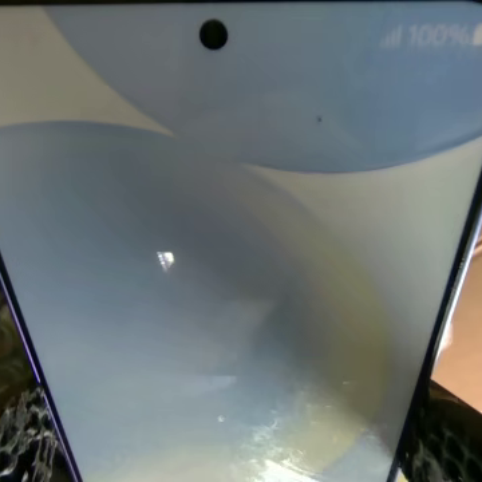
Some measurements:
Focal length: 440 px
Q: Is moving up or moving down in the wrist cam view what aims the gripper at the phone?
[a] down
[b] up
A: [b]
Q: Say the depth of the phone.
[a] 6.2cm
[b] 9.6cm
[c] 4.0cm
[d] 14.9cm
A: [a]
